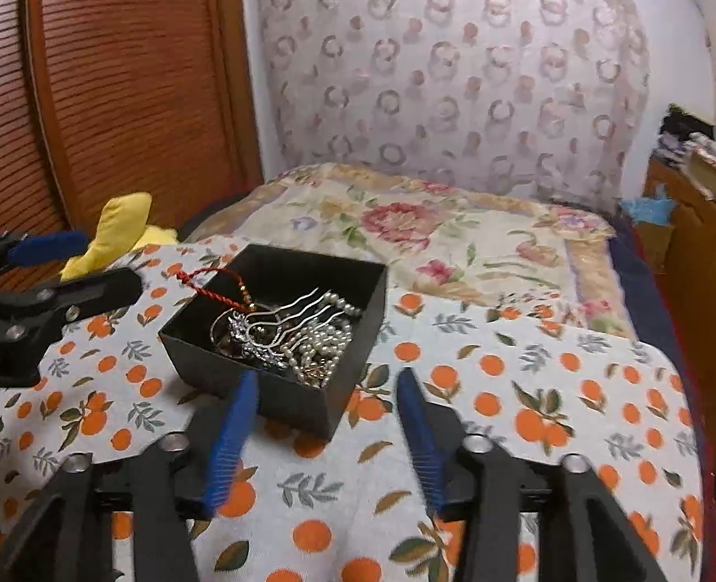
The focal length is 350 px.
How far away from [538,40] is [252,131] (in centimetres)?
181.9

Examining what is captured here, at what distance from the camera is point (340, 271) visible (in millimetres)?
281

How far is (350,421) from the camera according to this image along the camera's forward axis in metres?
0.222

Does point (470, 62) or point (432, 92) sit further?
point (432, 92)

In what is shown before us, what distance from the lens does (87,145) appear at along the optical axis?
62.0 cm

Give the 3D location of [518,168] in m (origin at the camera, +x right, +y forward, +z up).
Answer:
(0.936, 1.760, 0.698)

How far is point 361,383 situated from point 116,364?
21.9 centimetres

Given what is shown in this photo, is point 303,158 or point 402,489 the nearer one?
point 402,489

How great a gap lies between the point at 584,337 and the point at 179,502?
0.332 m

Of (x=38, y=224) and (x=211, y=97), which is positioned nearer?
(x=38, y=224)

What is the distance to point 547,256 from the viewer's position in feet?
2.978

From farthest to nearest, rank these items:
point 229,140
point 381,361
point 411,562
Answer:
point 229,140, point 381,361, point 411,562

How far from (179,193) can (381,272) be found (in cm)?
99.0

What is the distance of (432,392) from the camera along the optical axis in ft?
0.783

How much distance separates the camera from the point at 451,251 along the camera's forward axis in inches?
36.61

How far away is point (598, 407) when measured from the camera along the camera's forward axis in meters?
0.212

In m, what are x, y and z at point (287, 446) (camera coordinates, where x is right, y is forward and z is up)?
(-0.044, 0.205, -0.101)

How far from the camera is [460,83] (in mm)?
1596

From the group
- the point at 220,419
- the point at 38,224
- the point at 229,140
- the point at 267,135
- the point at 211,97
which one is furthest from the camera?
the point at 267,135

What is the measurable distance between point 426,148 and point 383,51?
630 millimetres

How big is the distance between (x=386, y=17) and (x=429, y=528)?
211.1 centimetres

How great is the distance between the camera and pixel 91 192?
670 mm

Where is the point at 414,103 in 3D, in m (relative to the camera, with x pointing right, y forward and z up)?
(0.339, 1.748, 1.058)
